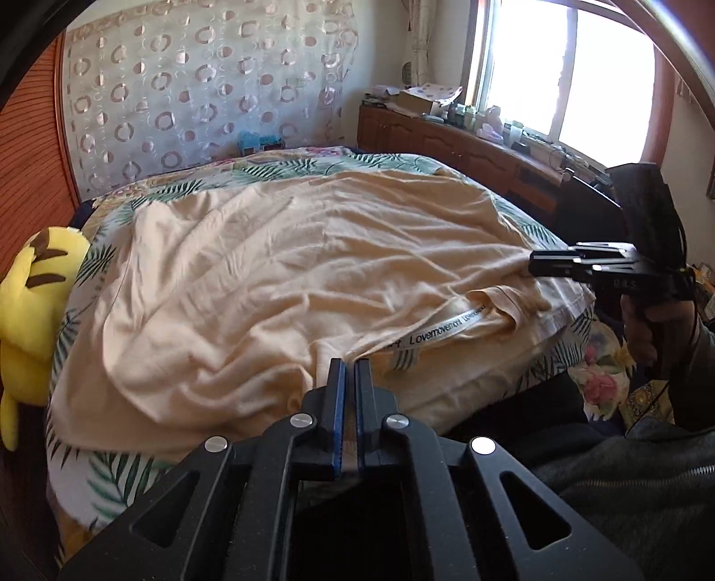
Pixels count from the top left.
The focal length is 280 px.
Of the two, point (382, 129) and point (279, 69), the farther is point (382, 129).
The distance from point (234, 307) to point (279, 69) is 2.12 m.
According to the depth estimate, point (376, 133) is 1.90 m from the camera.
